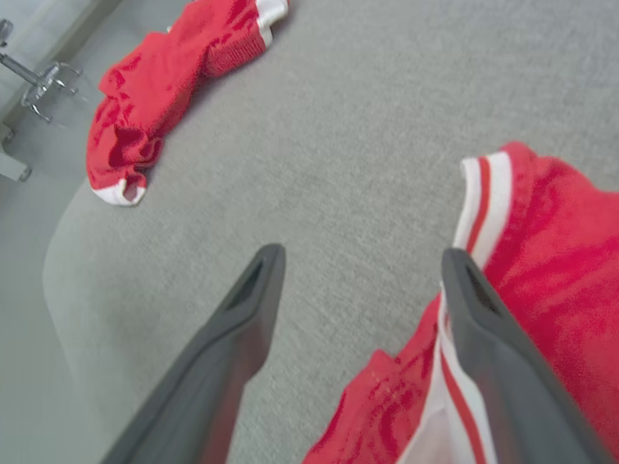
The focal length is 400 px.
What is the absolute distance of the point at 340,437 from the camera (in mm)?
141

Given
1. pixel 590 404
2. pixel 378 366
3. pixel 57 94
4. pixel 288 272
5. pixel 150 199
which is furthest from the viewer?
pixel 57 94

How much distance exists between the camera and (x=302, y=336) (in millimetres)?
190

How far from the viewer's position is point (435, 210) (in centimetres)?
17.3

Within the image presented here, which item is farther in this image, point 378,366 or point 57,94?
point 57,94

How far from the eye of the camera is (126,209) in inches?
14.17

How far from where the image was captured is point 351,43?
279 millimetres

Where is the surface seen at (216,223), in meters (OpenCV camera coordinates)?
(-0.059, -0.006, 0.270)

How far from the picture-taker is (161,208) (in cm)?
32.3

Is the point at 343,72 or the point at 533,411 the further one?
the point at 343,72

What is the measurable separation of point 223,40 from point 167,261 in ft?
0.608

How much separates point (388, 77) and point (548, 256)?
0.166 meters

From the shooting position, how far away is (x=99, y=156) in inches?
13.92

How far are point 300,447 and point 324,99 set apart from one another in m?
0.199

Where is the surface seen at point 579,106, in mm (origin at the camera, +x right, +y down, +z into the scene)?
(114, -54, 156)

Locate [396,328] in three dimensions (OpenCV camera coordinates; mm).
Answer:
(36, 39, 161)

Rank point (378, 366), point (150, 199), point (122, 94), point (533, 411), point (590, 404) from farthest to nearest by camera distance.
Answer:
point (122, 94), point (150, 199), point (378, 366), point (590, 404), point (533, 411)

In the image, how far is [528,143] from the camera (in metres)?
0.162

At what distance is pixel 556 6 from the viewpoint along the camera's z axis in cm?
19.2

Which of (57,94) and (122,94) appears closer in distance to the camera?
(122,94)

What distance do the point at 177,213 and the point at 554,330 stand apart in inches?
10.35

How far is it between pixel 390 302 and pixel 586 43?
15.1 centimetres

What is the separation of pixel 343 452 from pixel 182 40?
344 millimetres
